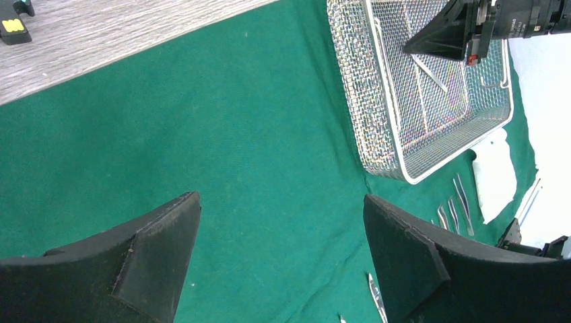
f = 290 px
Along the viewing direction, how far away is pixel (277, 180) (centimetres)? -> 31.2
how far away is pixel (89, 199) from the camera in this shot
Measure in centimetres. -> 21.7
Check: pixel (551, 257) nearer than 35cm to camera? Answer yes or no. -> no
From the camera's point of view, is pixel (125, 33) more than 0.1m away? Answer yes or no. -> yes
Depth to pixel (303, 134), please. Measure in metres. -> 0.330
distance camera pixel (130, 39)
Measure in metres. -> 0.232
